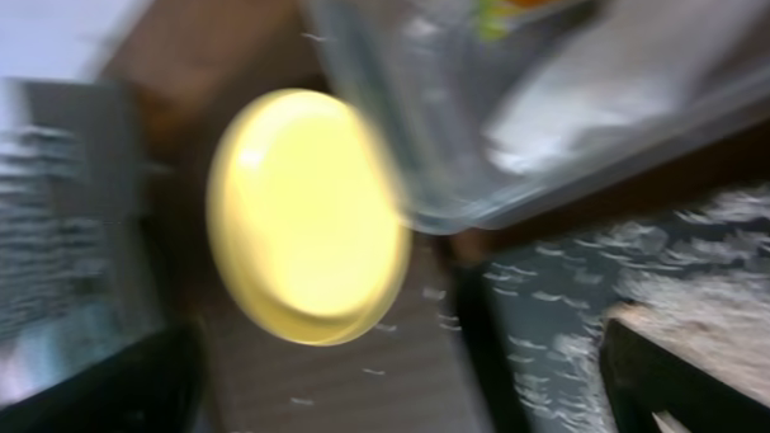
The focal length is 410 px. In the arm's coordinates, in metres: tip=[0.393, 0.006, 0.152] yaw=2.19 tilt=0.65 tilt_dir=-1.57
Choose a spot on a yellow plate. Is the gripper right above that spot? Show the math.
Yellow plate: at (310, 234)
Going straight down, the gripper lands at: (546, 250)
Offset right in the image: about -0.178 m
Offset up in the image: about -0.006 m (as if seen from straight overhead; perspective puts the point's pixel above the landing spot)
Image right, in the arm's axes = (cos(yaw), sin(yaw)) = (cos(2.19), sin(2.19)) = (-0.580, 0.814)
Image up, in the arm's axes = (-sin(yaw), cos(yaw)) = (-0.814, -0.580)
Move = offset right * image right + offset up * image up = -0.178 * (-0.580, 0.814) + (-0.006) * (-0.814, -0.580) = (0.108, -0.141) m
Target = tip + move = (0.393, 0.006) + (0.108, -0.141) = (0.501, -0.135) m
Length of the move = sqrt(0.108^2 + (-0.141)^2) = 0.178 m
Lined up (within 0.02 m)? 0.178 >= 0.02, so no
